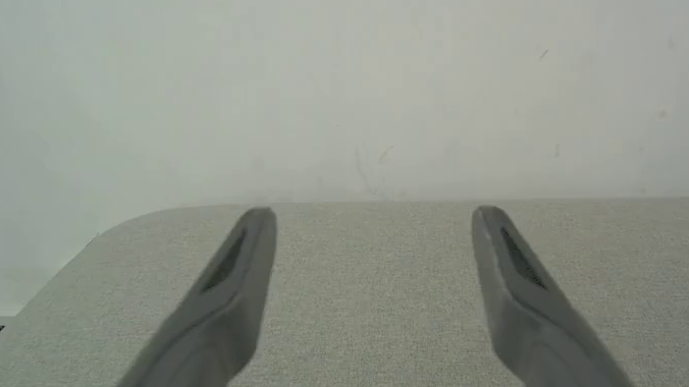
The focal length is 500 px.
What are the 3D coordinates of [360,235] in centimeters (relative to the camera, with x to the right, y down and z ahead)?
(1.5, 4.0, 48.8)

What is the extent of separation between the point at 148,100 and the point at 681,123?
699 millimetres

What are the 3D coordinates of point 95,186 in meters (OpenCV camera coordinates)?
(-0.376, -0.011, 0.796)

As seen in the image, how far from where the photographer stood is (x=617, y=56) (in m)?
0.56

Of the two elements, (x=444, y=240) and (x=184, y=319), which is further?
(x=444, y=240)

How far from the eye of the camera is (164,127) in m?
0.72

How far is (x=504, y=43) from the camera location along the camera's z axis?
577 millimetres

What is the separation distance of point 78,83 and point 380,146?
1.372ft

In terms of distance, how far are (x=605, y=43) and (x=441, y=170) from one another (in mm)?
261

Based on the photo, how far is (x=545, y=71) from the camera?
58.7 cm

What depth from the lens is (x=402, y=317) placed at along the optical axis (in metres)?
0.38

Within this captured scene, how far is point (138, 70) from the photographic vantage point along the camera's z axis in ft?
2.22

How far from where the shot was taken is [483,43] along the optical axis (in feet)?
1.91

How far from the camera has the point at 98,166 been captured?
0.77 metres

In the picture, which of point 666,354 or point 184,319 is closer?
point 184,319

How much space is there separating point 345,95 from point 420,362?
15.46 inches

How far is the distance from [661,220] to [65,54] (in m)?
0.74

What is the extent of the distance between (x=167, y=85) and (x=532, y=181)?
1.667 feet

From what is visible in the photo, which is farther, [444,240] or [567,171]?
[567,171]

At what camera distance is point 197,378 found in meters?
0.07

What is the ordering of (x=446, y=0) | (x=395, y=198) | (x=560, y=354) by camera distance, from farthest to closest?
1. (x=395, y=198)
2. (x=446, y=0)
3. (x=560, y=354)

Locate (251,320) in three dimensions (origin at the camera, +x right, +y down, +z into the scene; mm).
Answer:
(-16, 21, 90)

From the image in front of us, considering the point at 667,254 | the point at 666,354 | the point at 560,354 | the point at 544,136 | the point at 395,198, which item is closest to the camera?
the point at 560,354
